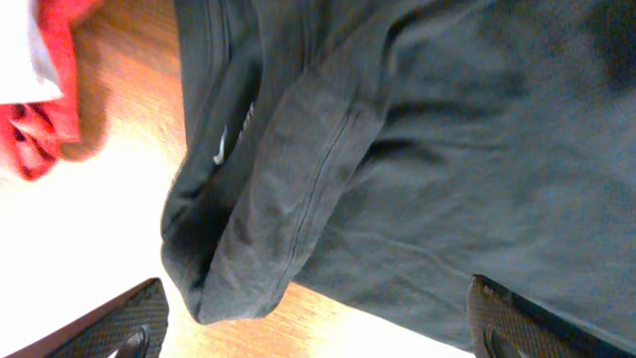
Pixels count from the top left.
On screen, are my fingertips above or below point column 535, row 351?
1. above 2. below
1.

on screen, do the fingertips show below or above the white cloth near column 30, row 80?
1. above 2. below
2.

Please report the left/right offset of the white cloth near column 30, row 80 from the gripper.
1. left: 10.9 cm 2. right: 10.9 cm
1.

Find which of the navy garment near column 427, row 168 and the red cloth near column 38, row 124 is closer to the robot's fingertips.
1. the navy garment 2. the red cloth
1.

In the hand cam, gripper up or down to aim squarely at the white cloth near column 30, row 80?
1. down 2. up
2.

